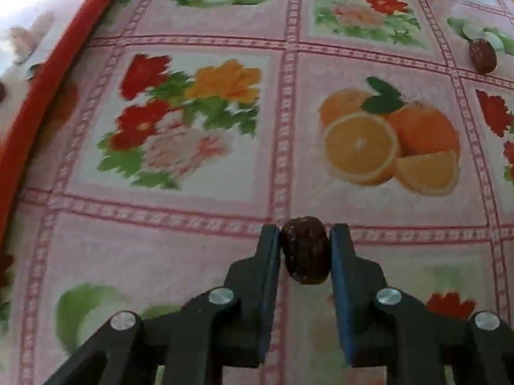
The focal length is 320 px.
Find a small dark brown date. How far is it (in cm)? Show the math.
Pixel: (303, 238)
Edge pixels: (297, 217), (315, 284)
Span in the image = sqrt((315 - 297)^2 + (284 - 217)^2) = 69 px
Actual span ≈ 2.6 cm
Depth = focal length * actual span / span in the image = 320 * 2.6 / 69 = 12.1 cm
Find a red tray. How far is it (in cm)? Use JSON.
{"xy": [30, 116], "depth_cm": 13.3}
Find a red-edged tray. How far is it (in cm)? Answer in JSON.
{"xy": [74, 28], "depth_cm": 16.3}
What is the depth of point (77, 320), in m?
0.106
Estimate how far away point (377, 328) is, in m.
0.071
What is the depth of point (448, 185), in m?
0.169
